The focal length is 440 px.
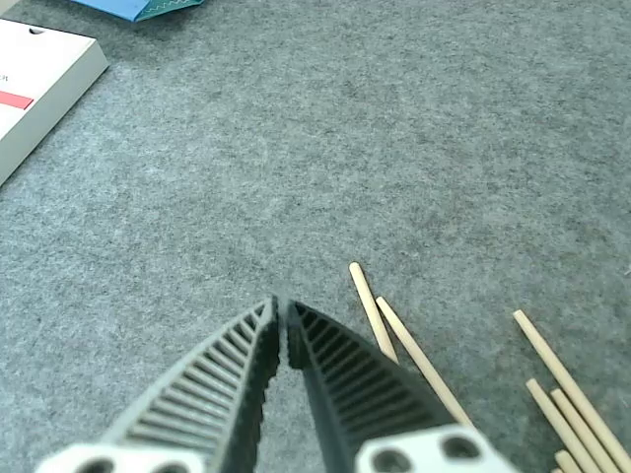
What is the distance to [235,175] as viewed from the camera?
0.889ft

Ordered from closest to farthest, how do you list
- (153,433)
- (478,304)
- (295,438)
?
(153,433) → (295,438) → (478,304)

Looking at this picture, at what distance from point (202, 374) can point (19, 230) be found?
0.225 meters

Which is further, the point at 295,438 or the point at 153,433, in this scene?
the point at 295,438

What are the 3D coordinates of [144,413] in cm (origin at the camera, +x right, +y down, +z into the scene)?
(-3.2, 3.4, 8.5)

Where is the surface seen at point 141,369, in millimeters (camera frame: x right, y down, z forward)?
(-82, 63, 214)

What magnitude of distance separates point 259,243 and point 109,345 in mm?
90

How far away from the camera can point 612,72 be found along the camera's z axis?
296 millimetres

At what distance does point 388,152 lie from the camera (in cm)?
27.2

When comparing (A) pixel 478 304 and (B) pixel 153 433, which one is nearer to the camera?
(B) pixel 153 433

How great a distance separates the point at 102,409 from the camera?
206 millimetres

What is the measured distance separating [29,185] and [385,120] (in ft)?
0.747

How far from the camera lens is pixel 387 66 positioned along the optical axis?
31.3cm

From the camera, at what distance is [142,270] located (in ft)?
0.793

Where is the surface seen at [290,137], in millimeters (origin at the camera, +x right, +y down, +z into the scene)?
(-15, -64, 284)

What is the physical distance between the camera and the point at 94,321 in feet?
0.750

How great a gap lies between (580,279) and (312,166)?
156mm

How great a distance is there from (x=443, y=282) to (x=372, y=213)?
0.179ft

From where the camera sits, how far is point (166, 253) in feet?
0.808

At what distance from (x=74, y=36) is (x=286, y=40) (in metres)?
0.152

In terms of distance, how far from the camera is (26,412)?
20.7cm

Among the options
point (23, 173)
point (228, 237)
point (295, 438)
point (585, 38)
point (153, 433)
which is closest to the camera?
point (153, 433)

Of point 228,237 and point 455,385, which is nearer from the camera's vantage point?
point 455,385
